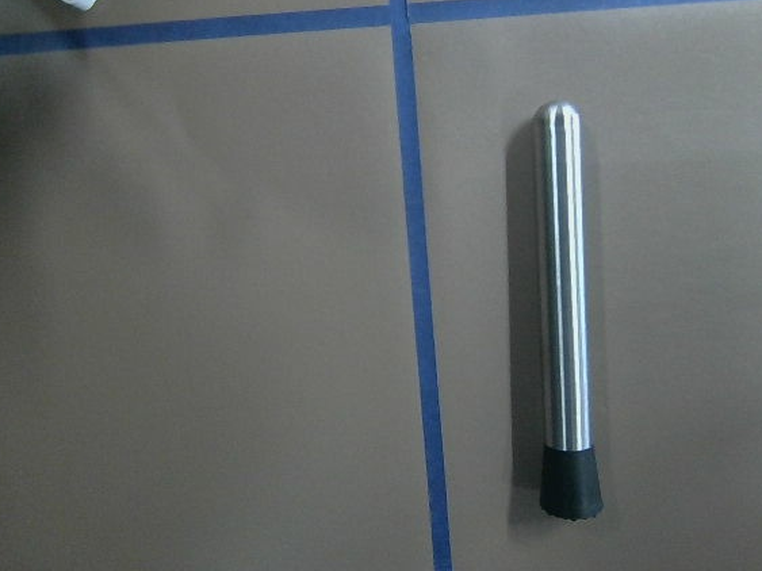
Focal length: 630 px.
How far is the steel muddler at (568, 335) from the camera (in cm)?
31.7
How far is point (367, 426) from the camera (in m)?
0.34
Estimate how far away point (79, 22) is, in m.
0.31
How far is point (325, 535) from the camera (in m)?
0.34
